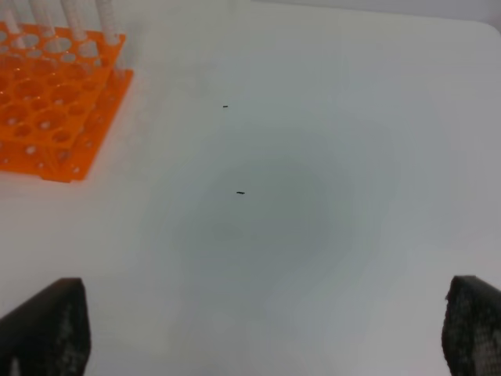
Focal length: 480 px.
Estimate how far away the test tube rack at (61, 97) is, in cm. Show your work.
Real size ≈ 16.0 cm
Edge pixels: (59, 180), (67, 28)
Apparent size = √((67 − 59)² + (180 − 28)²) = 152 px
Distance = focal length × real size / apparent size = 480 × 16.0 / 152 = 50.5 cm
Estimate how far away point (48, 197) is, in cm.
45.7
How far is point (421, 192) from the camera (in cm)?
47.2
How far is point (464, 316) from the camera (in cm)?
11.0
